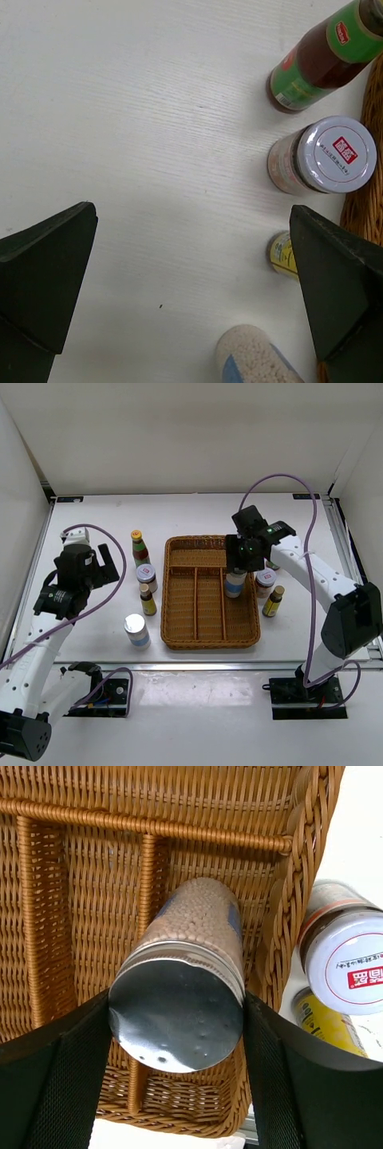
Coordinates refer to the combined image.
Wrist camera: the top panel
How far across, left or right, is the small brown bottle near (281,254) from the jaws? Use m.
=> Right: 0.075 metres.
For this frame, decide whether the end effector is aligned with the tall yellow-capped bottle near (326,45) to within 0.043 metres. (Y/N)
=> N.
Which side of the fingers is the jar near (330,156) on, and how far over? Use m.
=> Right: 0.103 metres.
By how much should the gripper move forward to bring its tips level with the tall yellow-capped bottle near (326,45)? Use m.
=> 0.145 metres.
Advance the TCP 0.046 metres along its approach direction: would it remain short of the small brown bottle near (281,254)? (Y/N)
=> Y.
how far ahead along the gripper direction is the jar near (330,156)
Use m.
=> 0.099 metres.
